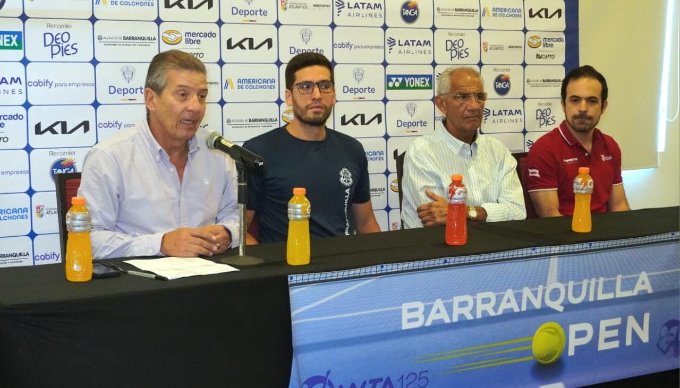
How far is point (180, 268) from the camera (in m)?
1.91
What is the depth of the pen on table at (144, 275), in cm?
180.7
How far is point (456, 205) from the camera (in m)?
2.25
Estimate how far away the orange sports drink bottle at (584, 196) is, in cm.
244.5
